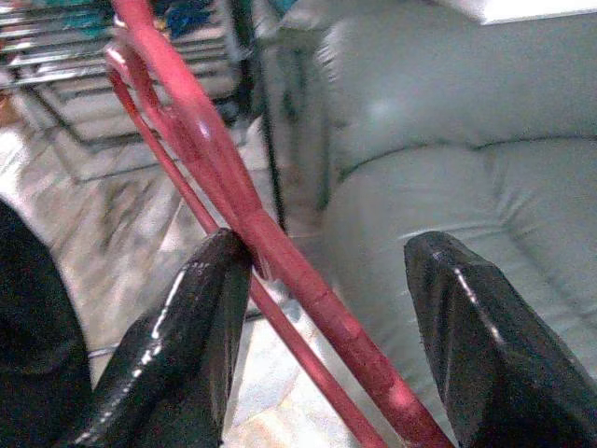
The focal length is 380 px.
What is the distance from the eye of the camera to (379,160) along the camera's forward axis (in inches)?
21.72

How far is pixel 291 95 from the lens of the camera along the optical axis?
864 millimetres

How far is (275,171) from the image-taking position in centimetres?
74.7

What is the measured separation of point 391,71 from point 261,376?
0.63 metres

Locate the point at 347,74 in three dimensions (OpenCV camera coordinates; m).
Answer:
(0.068, -0.209, 0.538)

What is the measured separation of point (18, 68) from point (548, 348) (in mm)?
1263

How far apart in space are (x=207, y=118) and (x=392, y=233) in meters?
0.44

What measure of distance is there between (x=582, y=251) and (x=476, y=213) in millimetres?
132

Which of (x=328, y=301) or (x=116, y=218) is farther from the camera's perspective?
(x=116, y=218)

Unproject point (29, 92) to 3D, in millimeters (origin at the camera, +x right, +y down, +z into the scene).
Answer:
(-734, -344, 1007)

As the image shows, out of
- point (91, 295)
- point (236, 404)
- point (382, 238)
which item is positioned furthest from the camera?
point (91, 295)

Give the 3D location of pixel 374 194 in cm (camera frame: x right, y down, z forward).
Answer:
(10.6, -3.6, 53.2)

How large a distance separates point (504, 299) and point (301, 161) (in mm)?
962

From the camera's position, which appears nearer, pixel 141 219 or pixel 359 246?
pixel 359 246

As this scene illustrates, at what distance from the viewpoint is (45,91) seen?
104.6cm

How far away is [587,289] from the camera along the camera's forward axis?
43.7 cm

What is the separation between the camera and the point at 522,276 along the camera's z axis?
444 mm

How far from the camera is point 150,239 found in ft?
3.43

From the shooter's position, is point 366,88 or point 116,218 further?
point 116,218

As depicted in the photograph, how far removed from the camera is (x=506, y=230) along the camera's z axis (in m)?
0.50

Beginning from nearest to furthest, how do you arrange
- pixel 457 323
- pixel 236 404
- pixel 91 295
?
pixel 457 323 → pixel 236 404 → pixel 91 295

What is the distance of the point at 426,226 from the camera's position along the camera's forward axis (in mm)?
487

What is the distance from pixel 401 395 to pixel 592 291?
1.568 feet
